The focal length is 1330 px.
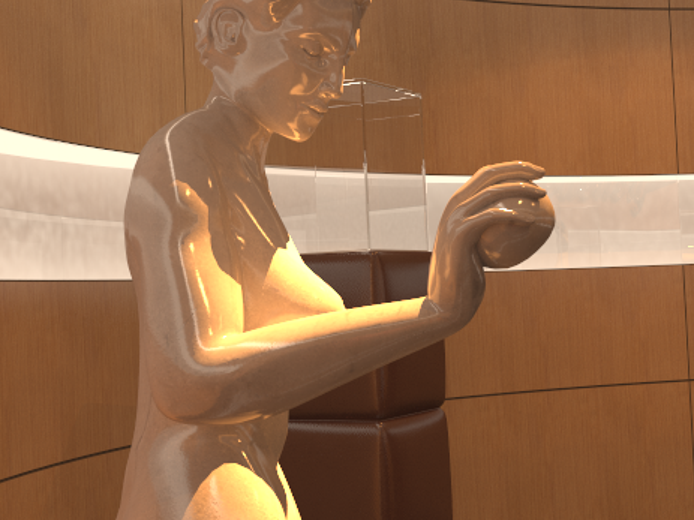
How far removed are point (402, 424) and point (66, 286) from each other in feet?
3.46

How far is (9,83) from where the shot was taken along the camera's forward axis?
353cm

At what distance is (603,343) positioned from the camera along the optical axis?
5848 millimetres

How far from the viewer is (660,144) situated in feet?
19.6

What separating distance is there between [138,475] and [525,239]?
1.63 feet

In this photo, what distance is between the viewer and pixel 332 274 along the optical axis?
12.6 feet

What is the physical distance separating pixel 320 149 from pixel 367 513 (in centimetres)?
106

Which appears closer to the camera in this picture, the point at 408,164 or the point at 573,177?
the point at 408,164

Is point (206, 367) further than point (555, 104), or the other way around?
point (555, 104)

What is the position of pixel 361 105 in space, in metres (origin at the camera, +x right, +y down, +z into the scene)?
(0.04, -0.45, 3.85)

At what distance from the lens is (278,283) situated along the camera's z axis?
149 cm

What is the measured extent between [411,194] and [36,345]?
1235mm

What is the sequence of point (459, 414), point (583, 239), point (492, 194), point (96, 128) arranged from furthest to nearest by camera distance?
point (583, 239)
point (459, 414)
point (96, 128)
point (492, 194)

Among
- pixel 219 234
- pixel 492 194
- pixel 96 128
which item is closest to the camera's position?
pixel 492 194

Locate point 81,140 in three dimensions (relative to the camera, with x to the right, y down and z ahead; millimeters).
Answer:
(-790, -357, 3925)

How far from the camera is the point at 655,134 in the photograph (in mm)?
5974

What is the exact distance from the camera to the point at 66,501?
12.3 ft

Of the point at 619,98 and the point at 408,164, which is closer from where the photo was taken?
the point at 408,164

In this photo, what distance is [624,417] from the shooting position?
5.87 meters

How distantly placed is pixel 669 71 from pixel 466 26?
103 centimetres

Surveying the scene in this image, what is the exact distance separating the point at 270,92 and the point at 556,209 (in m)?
4.32

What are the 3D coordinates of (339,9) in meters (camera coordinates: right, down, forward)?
(-0.01, -0.30, 1.58)

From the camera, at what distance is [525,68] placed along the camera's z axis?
5745mm
